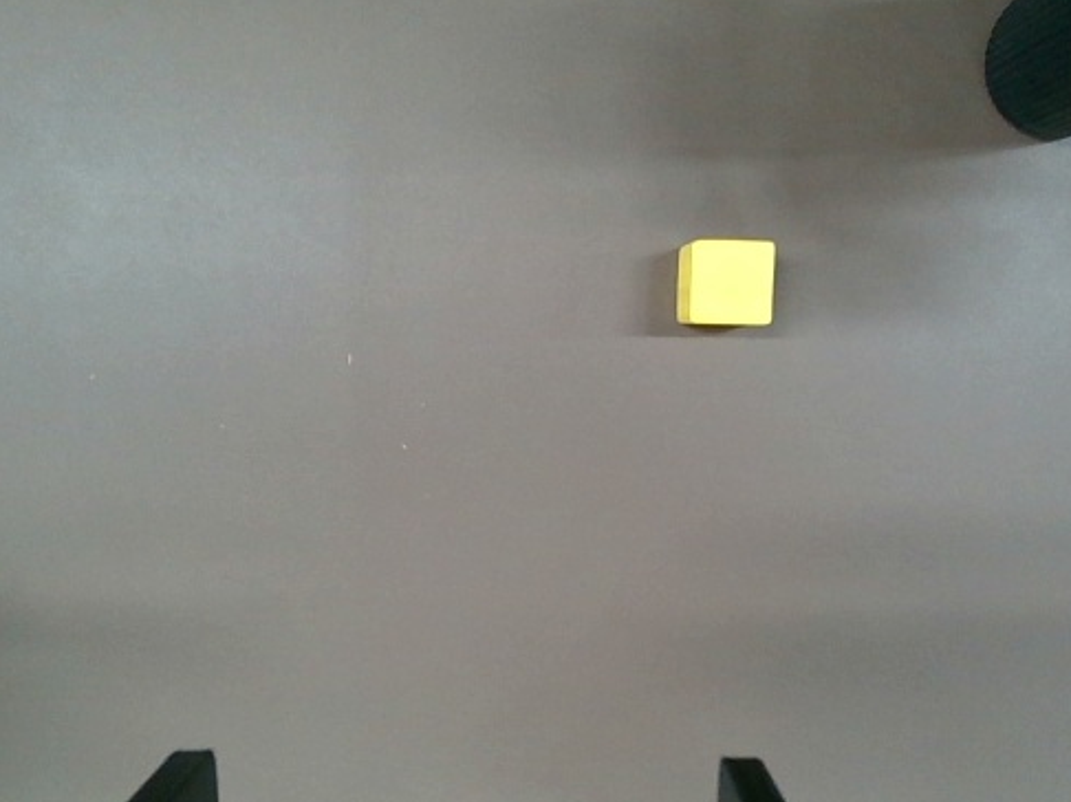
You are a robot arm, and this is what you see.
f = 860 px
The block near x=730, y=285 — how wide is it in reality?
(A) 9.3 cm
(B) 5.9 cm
B
